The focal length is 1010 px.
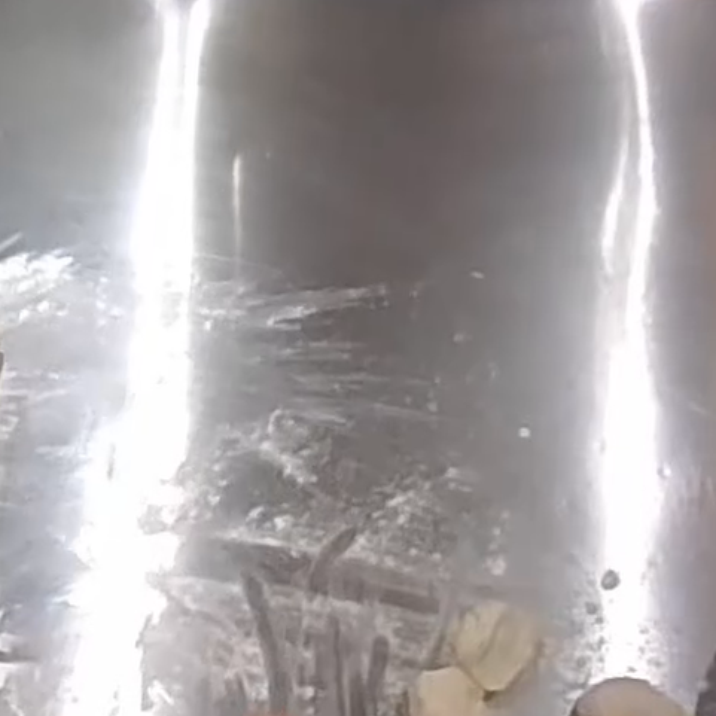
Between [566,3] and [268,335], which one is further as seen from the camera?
[566,3]

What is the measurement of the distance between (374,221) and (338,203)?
0.07 m

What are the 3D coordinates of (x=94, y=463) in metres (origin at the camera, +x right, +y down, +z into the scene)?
(-0.143, 0.057, 0.546)

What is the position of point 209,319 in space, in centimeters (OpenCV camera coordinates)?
(-9.0, -2.3, 60.7)

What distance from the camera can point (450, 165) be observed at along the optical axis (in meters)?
1.80

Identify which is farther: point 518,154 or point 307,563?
point 518,154

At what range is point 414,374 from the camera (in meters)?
0.60

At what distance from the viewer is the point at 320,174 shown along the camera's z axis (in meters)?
1.86

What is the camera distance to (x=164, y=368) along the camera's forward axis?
1.918 ft

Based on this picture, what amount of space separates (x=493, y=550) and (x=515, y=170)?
4.296ft

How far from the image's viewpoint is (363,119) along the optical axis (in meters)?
1.81

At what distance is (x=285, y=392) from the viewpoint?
1.894ft

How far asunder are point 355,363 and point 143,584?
0.18 m

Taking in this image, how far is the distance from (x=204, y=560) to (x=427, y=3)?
1387 mm

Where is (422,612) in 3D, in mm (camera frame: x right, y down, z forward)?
(32, 129, 513)

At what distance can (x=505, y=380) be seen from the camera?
6.091 ft

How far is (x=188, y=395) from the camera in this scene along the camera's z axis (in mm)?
573

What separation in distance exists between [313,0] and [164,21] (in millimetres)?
415

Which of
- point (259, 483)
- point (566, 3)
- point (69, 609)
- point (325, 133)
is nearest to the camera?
point (69, 609)

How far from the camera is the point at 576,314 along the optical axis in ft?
5.83

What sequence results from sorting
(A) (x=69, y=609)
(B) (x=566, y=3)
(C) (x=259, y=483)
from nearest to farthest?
1. (A) (x=69, y=609)
2. (C) (x=259, y=483)
3. (B) (x=566, y=3)

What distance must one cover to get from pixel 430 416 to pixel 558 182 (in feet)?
4.03

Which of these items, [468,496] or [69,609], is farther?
[468,496]
